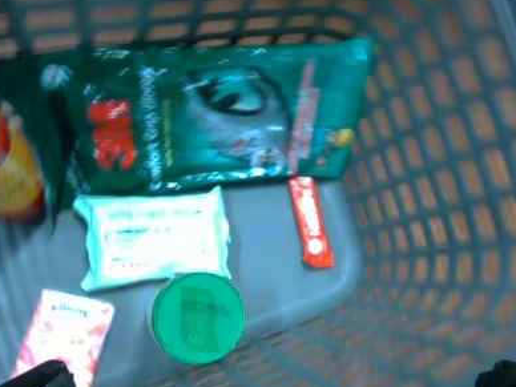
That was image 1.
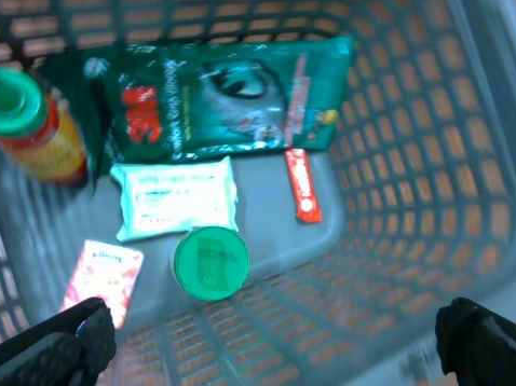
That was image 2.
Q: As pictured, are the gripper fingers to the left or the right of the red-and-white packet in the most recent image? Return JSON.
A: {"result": "right"}
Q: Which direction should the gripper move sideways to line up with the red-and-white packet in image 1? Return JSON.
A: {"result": "left"}
